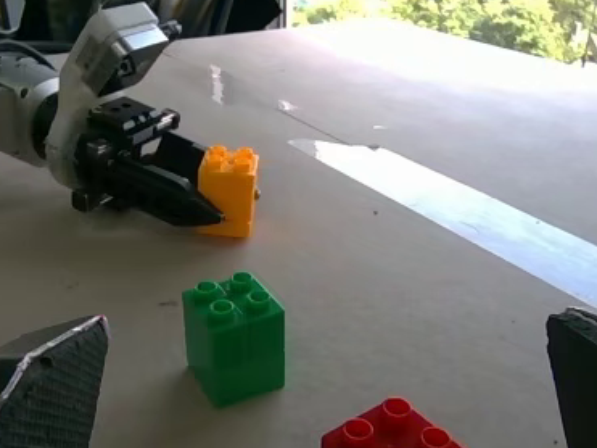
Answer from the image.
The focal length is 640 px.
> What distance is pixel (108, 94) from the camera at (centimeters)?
37.4 cm
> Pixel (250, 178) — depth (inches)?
14.0 in
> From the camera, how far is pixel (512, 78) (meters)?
0.700 m
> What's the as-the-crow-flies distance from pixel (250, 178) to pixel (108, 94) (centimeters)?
10.0 cm
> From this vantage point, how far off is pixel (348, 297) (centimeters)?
32.1 cm
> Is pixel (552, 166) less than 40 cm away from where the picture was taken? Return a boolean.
False
